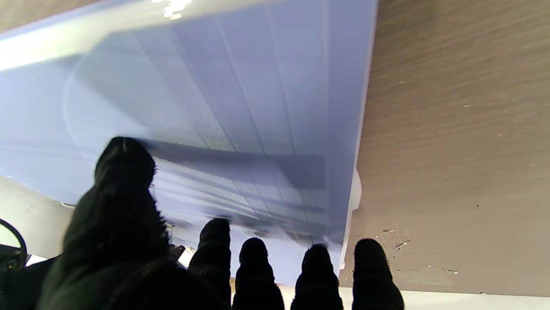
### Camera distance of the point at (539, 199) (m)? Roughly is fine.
Its depth is about 0.14 m.

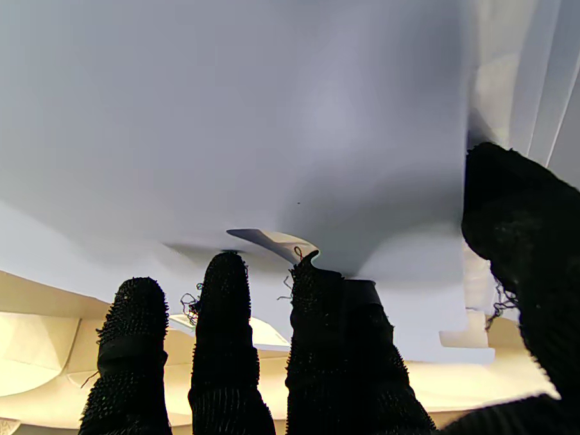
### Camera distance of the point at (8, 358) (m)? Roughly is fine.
Its depth is about 0.49 m.

